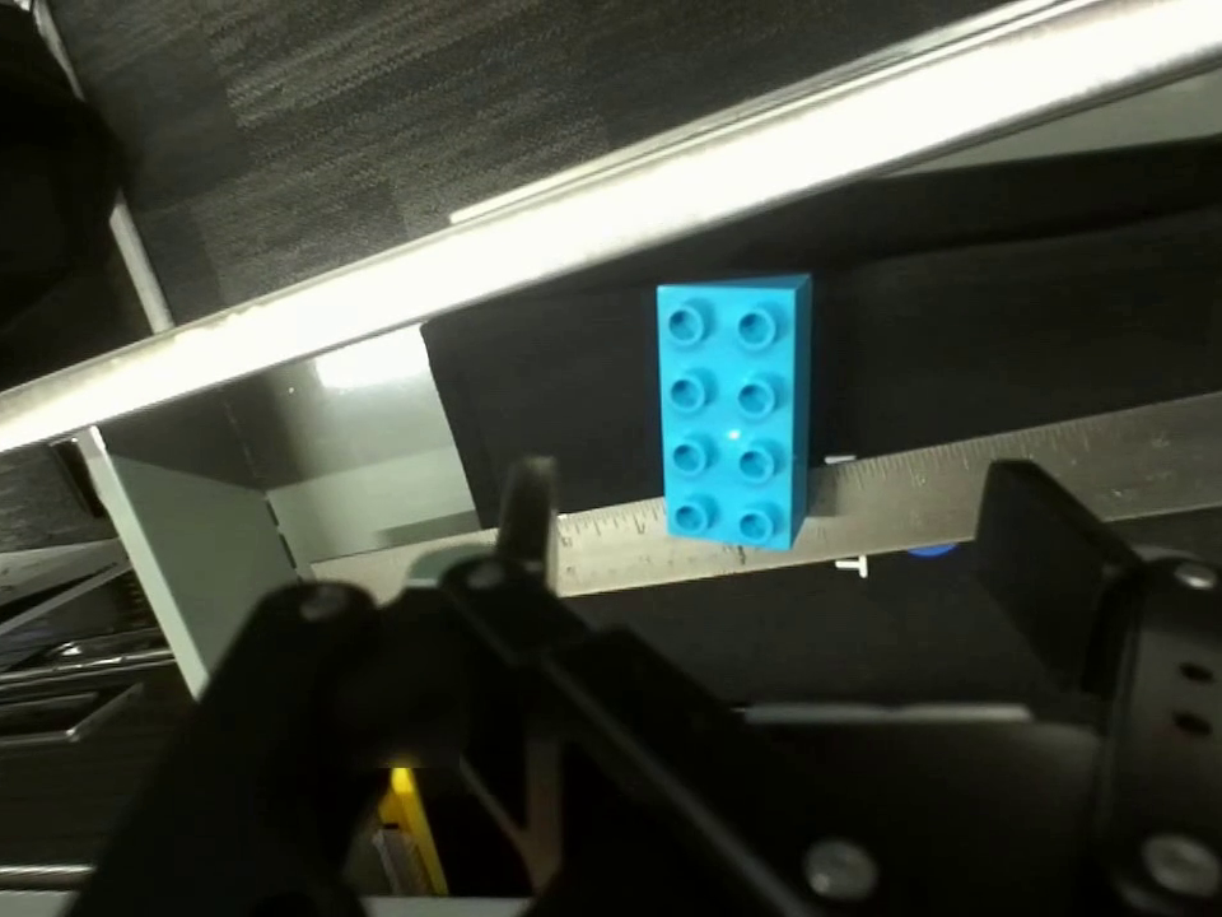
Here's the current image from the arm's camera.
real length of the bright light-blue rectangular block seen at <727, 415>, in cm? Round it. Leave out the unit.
7
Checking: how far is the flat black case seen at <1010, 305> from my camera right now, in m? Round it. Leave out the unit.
0.23
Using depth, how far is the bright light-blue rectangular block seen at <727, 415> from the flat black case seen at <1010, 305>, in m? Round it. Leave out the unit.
0.08
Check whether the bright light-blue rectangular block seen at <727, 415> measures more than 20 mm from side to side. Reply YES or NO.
YES
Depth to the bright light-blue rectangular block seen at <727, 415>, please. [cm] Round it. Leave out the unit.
23
